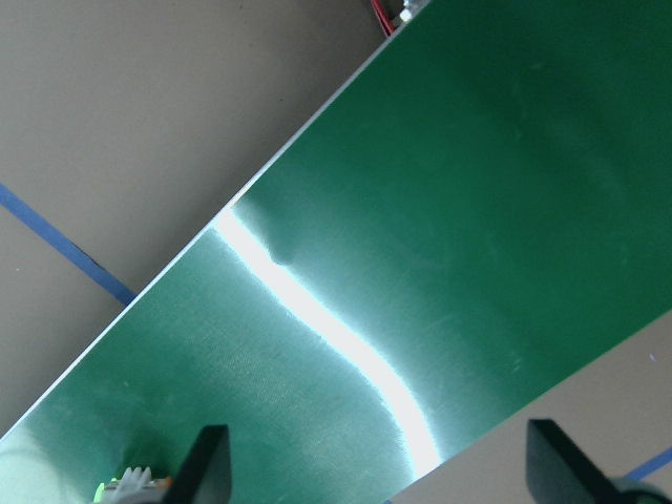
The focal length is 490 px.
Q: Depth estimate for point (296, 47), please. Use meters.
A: 0.231 meters.
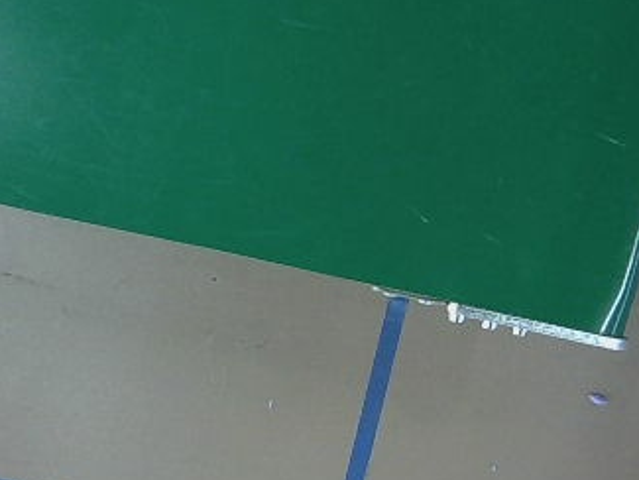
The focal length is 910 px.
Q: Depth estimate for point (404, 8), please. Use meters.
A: 0.374 meters.
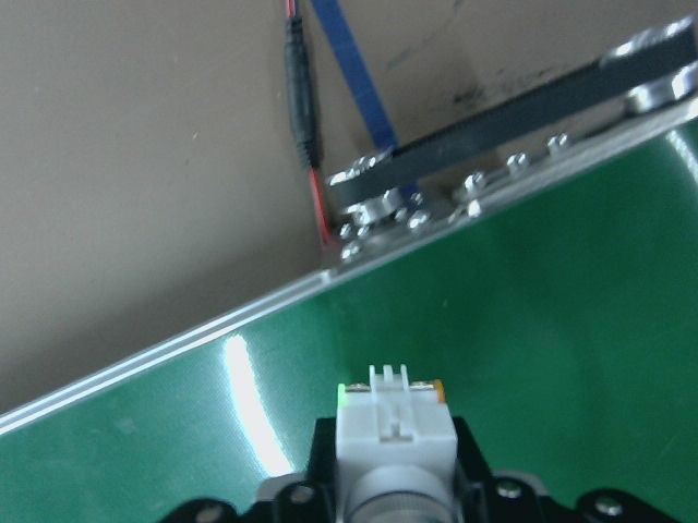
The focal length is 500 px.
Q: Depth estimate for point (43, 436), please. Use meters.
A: 0.184 meters.
